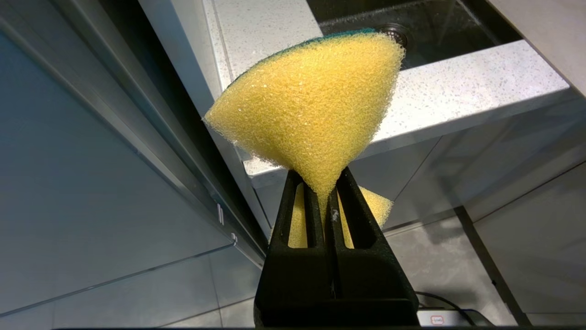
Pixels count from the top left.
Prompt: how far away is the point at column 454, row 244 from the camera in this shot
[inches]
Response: ~39.0 inches

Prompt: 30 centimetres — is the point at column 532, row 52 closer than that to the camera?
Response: no

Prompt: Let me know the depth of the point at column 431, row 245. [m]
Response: ~0.991 metres

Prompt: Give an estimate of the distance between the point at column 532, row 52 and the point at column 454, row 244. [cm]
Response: ~72.3 centimetres

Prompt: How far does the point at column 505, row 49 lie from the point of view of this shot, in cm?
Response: ~43.9 centimetres

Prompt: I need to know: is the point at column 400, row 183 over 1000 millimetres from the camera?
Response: no

